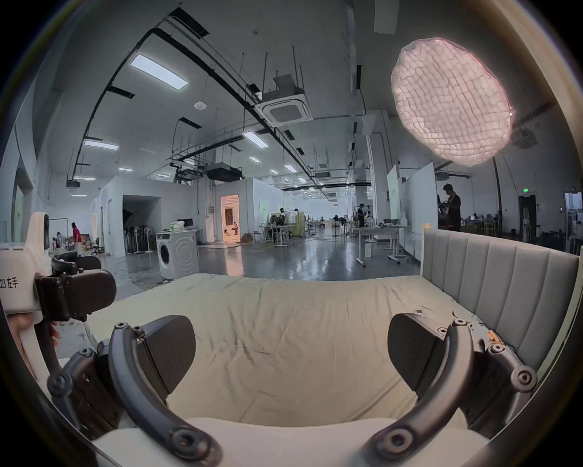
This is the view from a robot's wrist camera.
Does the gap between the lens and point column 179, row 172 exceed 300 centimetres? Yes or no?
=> Yes
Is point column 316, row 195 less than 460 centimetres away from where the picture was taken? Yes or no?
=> No
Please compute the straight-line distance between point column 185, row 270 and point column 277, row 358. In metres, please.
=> About 2.769 metres.
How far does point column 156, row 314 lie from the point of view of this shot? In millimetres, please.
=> It's about 668 millimetres away.
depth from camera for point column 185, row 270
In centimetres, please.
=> Looks like 257.0 centimetres.
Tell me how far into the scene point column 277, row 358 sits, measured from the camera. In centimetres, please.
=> Estimated at 47.1 centimetres.
